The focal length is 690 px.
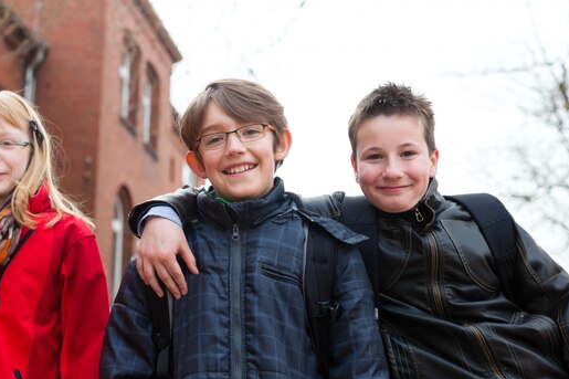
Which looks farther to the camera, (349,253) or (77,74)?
(77,74)

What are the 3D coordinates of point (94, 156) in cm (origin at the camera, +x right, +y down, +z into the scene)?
(-398, -69, 1438)

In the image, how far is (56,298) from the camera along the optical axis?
253cm

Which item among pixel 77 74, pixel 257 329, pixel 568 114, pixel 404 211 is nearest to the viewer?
pixel 257 329

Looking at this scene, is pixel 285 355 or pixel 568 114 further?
pixel 568 114

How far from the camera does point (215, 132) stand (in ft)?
7.95

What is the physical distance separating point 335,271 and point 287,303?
0.20 meters

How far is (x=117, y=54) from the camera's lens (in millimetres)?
15496

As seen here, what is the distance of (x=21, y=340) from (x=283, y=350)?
0.96 meters

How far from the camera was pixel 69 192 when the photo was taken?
1438 centimetres

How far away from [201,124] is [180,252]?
0.48 meters

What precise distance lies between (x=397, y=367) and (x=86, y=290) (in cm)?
113

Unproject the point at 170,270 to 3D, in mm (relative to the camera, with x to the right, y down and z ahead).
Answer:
(-364, 258, 2204)

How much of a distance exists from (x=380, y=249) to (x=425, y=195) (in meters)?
0.26

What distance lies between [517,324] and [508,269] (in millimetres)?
194

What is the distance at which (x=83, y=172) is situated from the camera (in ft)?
47.0

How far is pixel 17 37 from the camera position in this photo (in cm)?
1440

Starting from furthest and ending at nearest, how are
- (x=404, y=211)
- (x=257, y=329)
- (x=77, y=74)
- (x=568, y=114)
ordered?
(x=77, y=74) → (x=568, y=114) → (x=404, y=211) → (x=257, y=329)

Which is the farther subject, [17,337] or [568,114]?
[568,114]

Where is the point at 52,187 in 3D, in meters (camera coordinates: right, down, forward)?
(-0.93, -0.01, 2.73)

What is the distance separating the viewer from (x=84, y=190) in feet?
46.7

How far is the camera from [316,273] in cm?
225

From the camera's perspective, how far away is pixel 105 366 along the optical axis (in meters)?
2.19
